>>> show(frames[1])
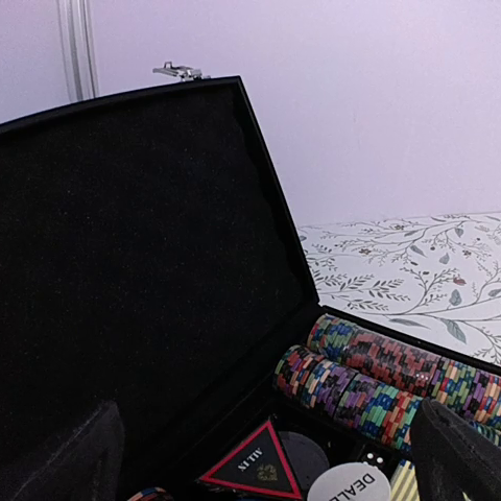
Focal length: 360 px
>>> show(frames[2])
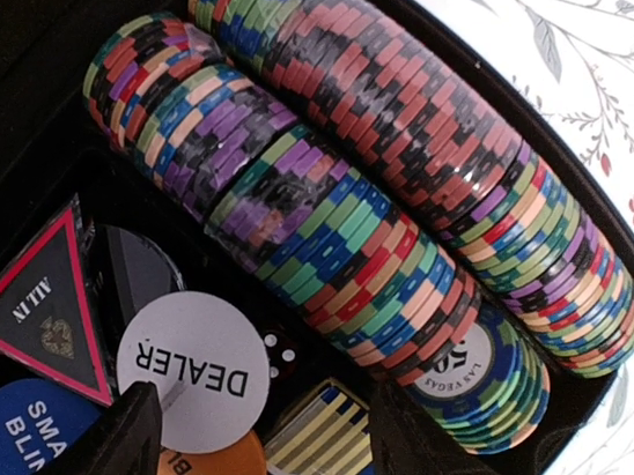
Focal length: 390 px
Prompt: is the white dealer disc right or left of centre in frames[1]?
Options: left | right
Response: right

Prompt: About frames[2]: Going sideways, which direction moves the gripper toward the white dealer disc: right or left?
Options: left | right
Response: left

